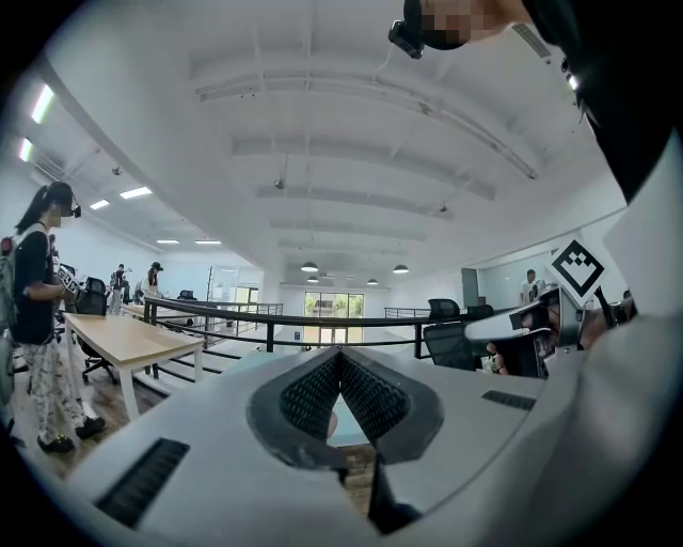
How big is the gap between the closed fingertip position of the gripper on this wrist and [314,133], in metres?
3.094

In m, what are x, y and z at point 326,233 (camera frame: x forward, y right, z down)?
(5.749, -0.459, -1.308)

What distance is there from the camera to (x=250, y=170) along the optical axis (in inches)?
113.91

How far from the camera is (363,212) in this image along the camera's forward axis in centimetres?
461.9

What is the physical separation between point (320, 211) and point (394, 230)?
2730 mm

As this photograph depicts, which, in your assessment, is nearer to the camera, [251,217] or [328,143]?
[328,143]

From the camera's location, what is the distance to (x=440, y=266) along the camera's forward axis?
5270mm

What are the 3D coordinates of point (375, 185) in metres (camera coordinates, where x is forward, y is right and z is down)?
(3.522, 0.863, -1.996)

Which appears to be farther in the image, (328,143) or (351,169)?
(351,169)

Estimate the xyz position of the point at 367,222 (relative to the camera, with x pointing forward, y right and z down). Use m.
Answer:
(5.194, 0.961, -1.554)

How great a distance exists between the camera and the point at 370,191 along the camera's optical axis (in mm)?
3769

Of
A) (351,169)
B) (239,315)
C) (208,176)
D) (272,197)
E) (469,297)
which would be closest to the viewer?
(239,315)

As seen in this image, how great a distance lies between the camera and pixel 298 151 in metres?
2.366

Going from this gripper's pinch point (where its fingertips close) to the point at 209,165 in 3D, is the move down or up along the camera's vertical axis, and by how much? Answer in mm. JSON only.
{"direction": "up", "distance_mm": 1747}

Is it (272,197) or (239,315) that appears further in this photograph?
(272,197)

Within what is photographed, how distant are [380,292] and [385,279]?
0.710 meters

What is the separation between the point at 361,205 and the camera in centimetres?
432.5

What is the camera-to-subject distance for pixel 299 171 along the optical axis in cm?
313.0

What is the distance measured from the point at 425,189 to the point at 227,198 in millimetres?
4432

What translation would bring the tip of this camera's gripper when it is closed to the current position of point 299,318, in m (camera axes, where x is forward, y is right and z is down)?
(1.250, -0.353, 0.381)

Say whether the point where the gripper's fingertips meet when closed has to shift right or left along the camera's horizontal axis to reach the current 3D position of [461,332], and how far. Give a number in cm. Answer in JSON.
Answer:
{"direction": "right", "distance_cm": 105.2}

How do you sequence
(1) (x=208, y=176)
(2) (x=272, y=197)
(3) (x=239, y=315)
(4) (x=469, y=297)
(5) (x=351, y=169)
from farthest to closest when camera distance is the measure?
(4) (x=469, y=297) → (2) (x=272, y=197) → (5) (x=351, y=169) → (1) (x=208, y=176) → (3) (x=239, y=315)

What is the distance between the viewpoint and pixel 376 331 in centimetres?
800.2

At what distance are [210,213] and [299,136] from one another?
1989mm

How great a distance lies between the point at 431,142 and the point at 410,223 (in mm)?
3089

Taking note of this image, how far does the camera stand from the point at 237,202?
3.081 metres

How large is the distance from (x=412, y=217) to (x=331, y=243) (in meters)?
3.228
